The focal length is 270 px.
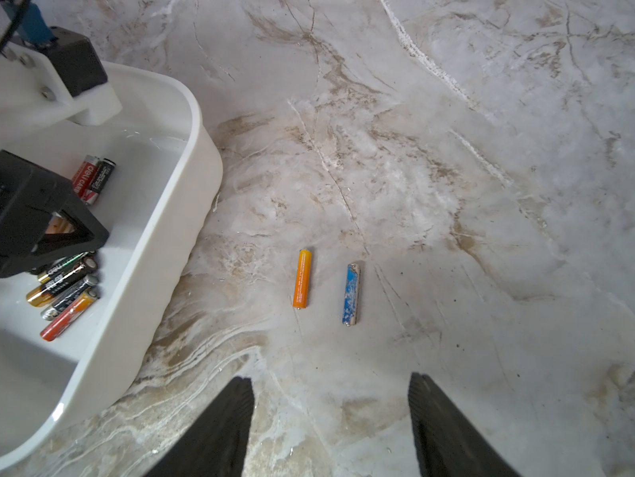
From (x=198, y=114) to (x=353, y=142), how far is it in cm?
12.9

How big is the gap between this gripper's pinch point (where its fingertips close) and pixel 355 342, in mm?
110

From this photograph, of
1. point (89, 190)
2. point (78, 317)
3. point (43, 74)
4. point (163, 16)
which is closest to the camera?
point (43, 74)

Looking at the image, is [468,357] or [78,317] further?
[78,317]

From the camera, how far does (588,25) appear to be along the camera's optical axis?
0.250 metres

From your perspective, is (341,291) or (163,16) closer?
(341,291)

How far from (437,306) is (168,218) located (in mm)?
202

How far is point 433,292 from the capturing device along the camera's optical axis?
0.202m

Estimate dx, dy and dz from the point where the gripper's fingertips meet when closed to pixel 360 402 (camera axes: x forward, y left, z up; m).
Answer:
(0.094, -0.025, -0.058)

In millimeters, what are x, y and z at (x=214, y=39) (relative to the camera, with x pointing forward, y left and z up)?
(304, 114, 207)

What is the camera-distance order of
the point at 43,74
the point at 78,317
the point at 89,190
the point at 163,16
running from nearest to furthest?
the point at 43,74 < the point at 78,317 < the point at 89,190 < the point at 163,16

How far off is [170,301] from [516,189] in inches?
11.87

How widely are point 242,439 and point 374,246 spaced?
0.157 metres

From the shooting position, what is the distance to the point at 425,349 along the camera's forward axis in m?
0.192

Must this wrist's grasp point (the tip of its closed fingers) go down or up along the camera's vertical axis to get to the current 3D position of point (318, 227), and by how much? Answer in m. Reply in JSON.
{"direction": "up", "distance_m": 0.059}

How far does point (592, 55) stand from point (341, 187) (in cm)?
27.1

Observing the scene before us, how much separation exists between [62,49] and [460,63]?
312 millimetres

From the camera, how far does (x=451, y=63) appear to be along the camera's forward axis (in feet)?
0.844

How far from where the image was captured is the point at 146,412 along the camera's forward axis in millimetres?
206

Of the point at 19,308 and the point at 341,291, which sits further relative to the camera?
the point at 19,308

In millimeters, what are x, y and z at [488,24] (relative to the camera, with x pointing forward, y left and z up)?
(265, -177, 206)

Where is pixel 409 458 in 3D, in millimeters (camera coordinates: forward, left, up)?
(176, -62, -137)

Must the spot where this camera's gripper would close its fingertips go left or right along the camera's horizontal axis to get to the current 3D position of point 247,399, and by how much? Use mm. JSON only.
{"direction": "left", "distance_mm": 30}

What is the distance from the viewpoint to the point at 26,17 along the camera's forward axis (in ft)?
0.528

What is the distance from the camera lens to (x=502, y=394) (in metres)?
0.178

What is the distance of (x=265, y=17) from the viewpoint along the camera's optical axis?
305 millimetres

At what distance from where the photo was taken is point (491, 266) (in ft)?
0.661
